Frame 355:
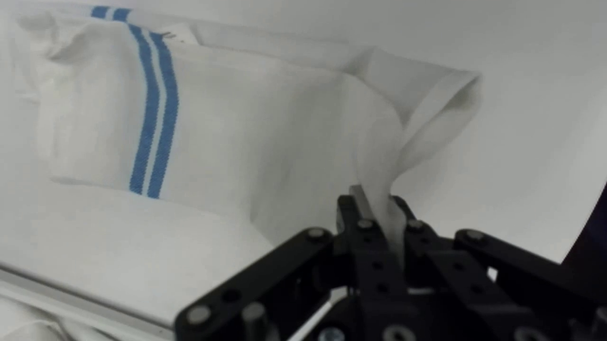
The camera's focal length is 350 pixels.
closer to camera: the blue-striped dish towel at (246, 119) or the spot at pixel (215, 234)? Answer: The blue-striped dish towel at (246, 119).
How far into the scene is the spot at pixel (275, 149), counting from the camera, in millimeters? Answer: ~236 millimetres.
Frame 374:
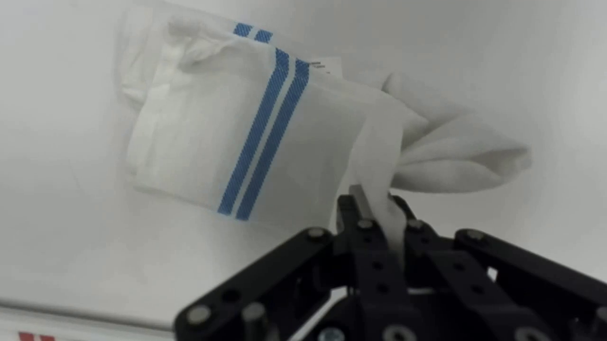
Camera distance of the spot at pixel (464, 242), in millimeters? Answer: ~120 millimetres.
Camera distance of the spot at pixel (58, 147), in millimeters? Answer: ~296 millimetres.
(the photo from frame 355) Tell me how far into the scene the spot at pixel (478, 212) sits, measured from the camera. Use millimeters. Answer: ~270 millimetres.
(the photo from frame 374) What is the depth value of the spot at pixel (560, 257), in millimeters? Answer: ~287 millimetres.
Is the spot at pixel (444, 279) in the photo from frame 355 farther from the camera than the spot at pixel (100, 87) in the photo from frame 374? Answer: No.
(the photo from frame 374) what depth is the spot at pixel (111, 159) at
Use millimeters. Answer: ~295 millimetres.
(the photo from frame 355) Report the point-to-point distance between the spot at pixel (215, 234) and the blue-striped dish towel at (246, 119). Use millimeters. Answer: ~138 millimetres.
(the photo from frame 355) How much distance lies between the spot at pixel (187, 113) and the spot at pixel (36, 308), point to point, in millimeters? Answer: ~311 millimetres.
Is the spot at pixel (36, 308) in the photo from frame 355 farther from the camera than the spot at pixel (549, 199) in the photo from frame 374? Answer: Yes.
